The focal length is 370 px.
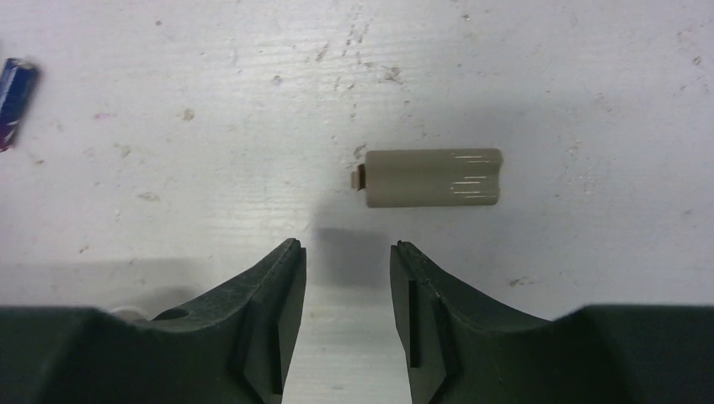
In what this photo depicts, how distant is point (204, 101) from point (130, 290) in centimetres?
10.6

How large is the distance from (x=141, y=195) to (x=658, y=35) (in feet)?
0.738

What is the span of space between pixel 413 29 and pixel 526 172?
0.242ft

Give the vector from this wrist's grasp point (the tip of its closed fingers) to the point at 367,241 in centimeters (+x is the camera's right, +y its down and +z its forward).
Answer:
(0.9, 0.0, 1.6)

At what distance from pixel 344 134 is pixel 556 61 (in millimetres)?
88

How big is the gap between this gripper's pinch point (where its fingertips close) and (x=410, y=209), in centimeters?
3.3

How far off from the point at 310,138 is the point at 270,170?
23 millimetres

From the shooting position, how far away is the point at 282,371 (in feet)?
0.370

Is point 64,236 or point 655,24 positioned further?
point 64,236

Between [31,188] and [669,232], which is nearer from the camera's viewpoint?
[669,232]

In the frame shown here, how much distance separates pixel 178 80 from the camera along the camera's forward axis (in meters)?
0.157

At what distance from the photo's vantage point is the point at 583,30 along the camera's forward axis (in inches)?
5.37

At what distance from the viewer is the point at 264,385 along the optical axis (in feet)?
0.296

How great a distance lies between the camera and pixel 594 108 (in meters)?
0.142

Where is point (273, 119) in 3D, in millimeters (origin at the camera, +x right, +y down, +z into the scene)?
(-35, -35, 157)

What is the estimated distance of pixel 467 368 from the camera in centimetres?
6.0

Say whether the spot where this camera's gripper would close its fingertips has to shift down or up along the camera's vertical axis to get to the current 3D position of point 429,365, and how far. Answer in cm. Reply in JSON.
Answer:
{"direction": "down", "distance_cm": 2.0}

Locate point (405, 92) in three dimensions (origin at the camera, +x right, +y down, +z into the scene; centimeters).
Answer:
(2.1, -4.4, 14.9)

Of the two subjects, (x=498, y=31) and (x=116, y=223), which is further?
(x=116, y=223)

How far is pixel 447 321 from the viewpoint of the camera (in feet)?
0.239

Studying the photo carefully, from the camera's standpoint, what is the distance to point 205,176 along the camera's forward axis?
16.7 centimetres

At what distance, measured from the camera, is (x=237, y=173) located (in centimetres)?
16.5

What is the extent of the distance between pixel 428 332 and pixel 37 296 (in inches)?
8.52

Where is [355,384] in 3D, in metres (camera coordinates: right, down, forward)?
(0.001, 0.092, 0.184)

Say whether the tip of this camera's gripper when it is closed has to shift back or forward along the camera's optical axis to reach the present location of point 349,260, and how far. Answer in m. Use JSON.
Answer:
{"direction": "forward", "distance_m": 0.019}
